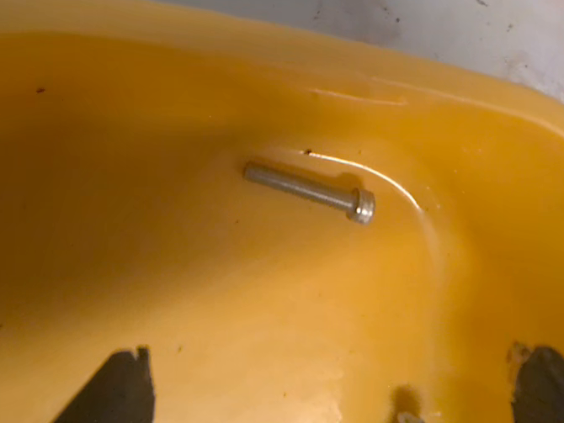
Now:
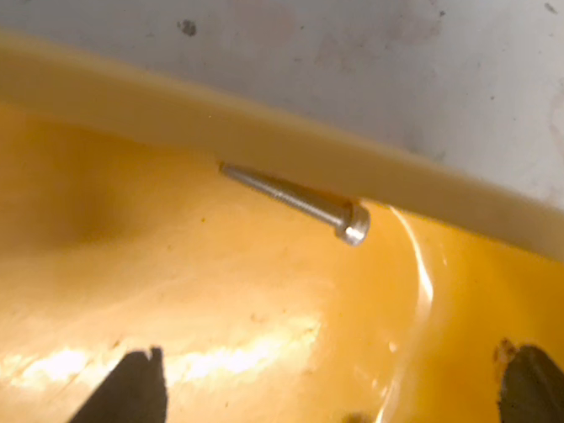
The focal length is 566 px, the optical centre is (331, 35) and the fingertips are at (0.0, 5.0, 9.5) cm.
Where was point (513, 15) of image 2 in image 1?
[453, 12]
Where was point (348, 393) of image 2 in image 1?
[392, 372]
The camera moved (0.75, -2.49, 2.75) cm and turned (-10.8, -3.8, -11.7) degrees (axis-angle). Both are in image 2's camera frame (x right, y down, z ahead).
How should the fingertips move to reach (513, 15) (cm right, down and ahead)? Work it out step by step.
Match in image 1: (453, 12)
Lens distortion: small
Corrected for the turn = (453, 12) rotated by (10.8, 3.8, 11.7) degrees = (509, -67)
Shift in y = -67 - 15 = -82 px
Pixels from centre = -67 - 35 = -102 px
Depth = (focal length * move down - pixels from centre * move ahead) / shift = (566 * (-2.49) - (-102) * 2.75) / (-82) = (-1409.34 - (-280.5)) / (-82) = -1128.84 / (-82) = 13.8 cm
Right of the camera = (x - centre x) * depth / focal length = (513 - 331) * 13.8 / 566 = 4.4 cm
Down from the camera = (y - centre y) * depth / focal length = (15 - 35) * 13.8 / 566 = -0.5 cm
Offset = (right, down, depth) - fingertips = (4.4, -0.5, 13.8) - (0.0, 5.0, 9.5) = (4.4, -5.5, 4.3) cm
Would the fingertips close on that exact spot? no
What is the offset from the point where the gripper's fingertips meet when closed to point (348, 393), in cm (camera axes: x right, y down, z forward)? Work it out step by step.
Match in image 1: (392, 372)
Lens distortion: small
Corrected for the turn = (392, 372) rotated by (10.8, 3.8, 11.7) degrees = (369, 251)
Shift in y = 251 - 393 = -142 px
Pixels from centre = 251 - 35 = 216 px
Depth = (focal length * move down - pixels from centre * move ahead) / shift = (566 * (-2.49) - 216 * 2.75) / (-142) = (-1409.34 - 594) / (-142) = -2003.34 / (-142) = 14.1 cm
Right of the camera ~ 0.4 cm
Down from the camera ~ 8.3 cm
Offset = (right, down, depth) - fingertips = (0.4, 8.3, 14.1) - (0.0, 5.0, 9.5) = (0.4, 3.3, 4.6) cm
Would the fingertips close on that exact spot? no
